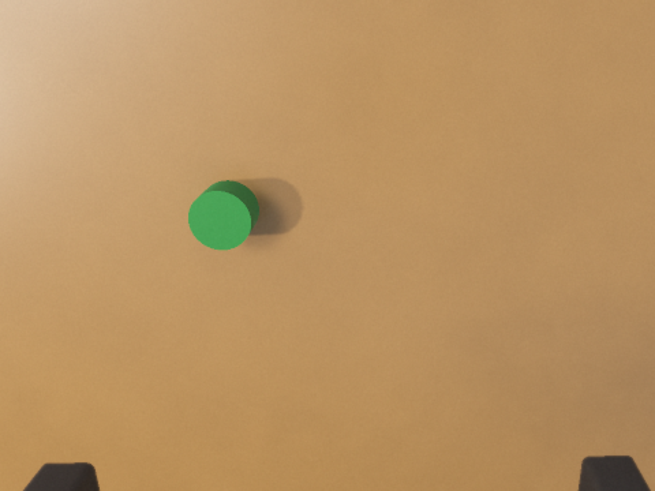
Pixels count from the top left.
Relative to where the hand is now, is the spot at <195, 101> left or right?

Left!

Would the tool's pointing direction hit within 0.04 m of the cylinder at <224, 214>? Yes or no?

no

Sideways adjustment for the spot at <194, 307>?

Something like 9 cm left.

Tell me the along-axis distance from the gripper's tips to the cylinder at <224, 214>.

I'd say 16 cm.

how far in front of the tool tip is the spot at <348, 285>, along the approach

That'd be 19 cm.

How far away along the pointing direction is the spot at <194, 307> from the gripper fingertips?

Approximately 18 cm.

